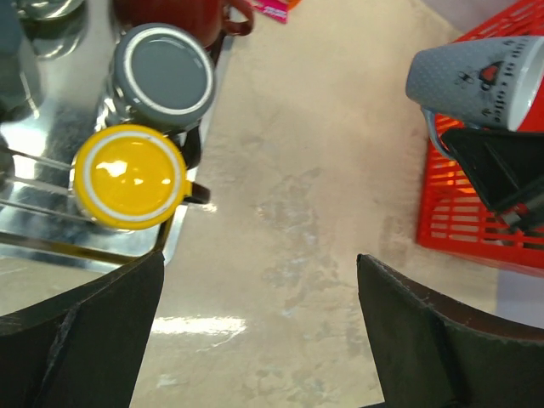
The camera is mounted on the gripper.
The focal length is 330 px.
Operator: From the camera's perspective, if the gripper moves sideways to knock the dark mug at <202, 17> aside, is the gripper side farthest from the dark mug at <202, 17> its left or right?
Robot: right
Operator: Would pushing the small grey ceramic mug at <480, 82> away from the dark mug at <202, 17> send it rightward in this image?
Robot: yes
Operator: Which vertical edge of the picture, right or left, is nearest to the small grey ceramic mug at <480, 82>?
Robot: right
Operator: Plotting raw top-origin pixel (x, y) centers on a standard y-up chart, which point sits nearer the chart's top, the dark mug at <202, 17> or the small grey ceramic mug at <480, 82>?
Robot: the small grey ceramic mug
